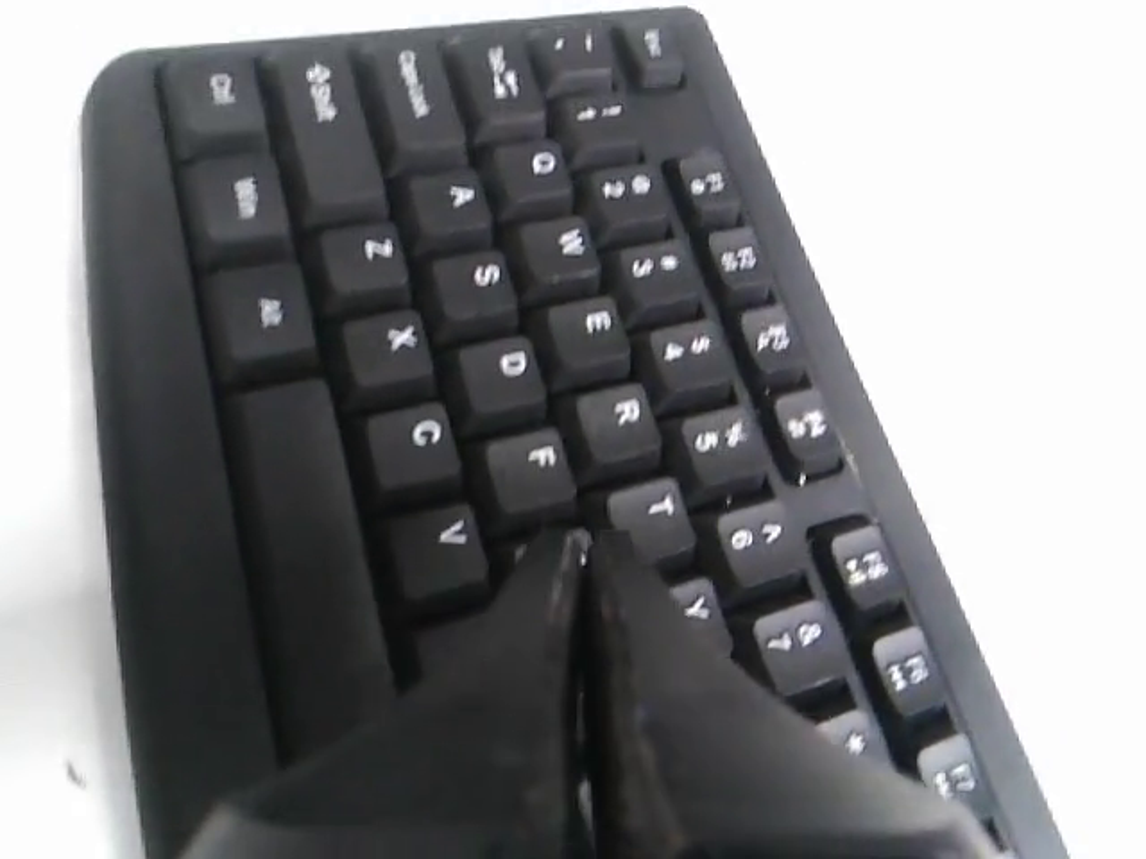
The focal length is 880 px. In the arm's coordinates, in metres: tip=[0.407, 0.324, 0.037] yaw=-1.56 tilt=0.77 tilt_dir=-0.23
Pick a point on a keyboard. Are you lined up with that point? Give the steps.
Keyboard: at (443, 294)
Spot straight below the gripper: (536, 660)
Offset right in the picture: about -0.020 m
Offset up in the picture: about 0.065 m
Picture right, in the arm's axes = (cos(yaw), sin(yaw)) = (cos(-1.56), sin(-1.56)) = (0.011, -1.000)
Picture up, in the arm's axes = (-sin(yaw), cos(yaw)) = (1.000, 0.011)
Move = offset right * picture right + offset up * picture up = -0.020 * (0.011, -1.000) + 0.065 * (1.000, 0.011) = (0.065, 0.021) m
Goal = tip + move = (0.407, 0.324) + (0.065, 0.021) = (0.472, 0.345) m
Distance to move = sqrt(0.065^2 + 0.021^2) = 0.068 m
Lined up (within 0.02 m)? 0.068 >= 0.02, so no
